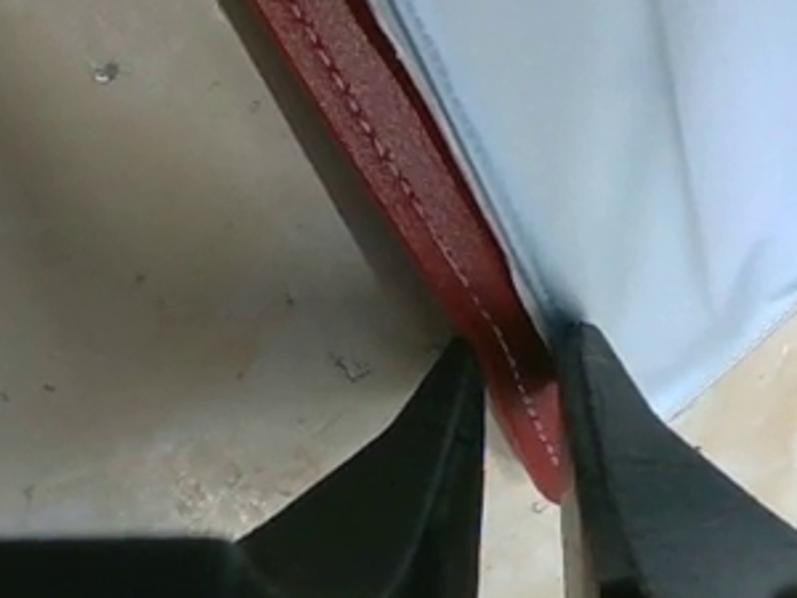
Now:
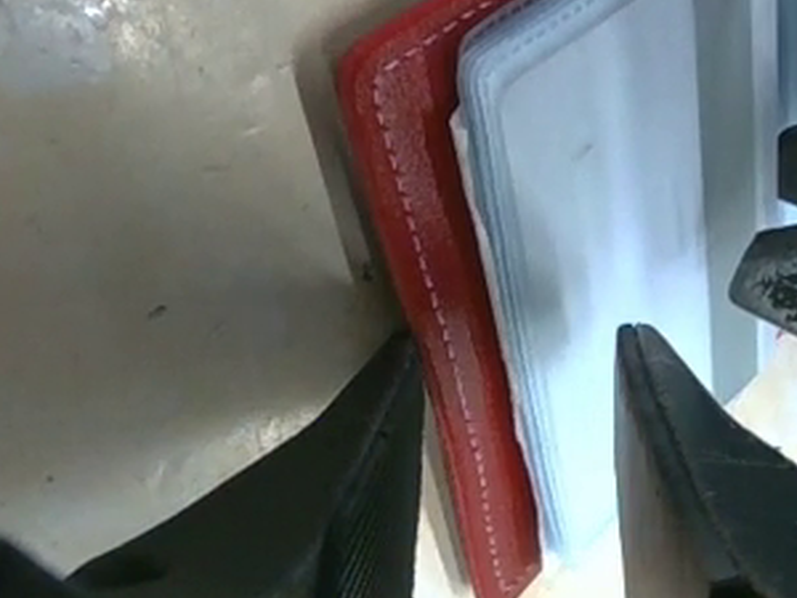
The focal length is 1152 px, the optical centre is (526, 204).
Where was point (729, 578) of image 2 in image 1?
on the gripper
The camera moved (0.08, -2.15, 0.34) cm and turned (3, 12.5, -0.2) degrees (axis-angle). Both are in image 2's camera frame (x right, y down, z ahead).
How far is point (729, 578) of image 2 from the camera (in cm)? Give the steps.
Match in image 1: it moves with the camera, so can't triangulate
Depth ≈ 7.5 cm
